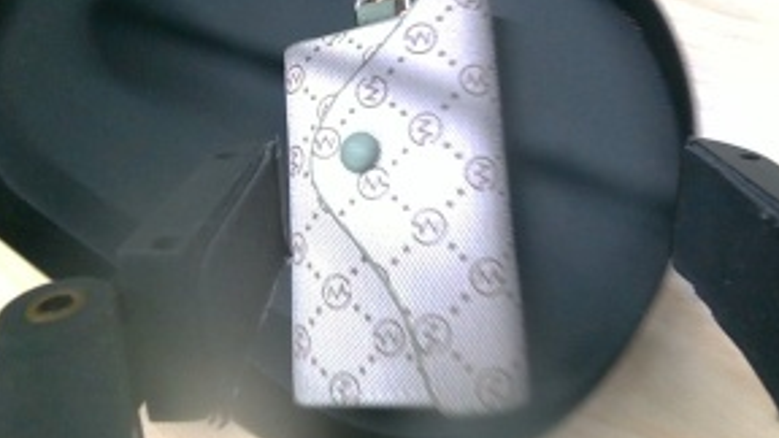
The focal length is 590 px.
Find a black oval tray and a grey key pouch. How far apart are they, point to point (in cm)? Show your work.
Black oval tray: pixel (17, 98), depth ~ 24.6 cm
Grey key pouch: pixel (401, 206), depth ~ 14.8 cm
Difference across the image ~ 16.9 cm
Depth difference = 24.6 - 14.8 = 9.8 cm
Total distance = sqrt(difference across the image**2 + depth difference**2) = sqrt(16.9**2 + 9.8**2) = 19.5 cm
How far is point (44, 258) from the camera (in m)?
0.200
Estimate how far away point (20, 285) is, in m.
0.220
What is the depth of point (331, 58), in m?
0.166
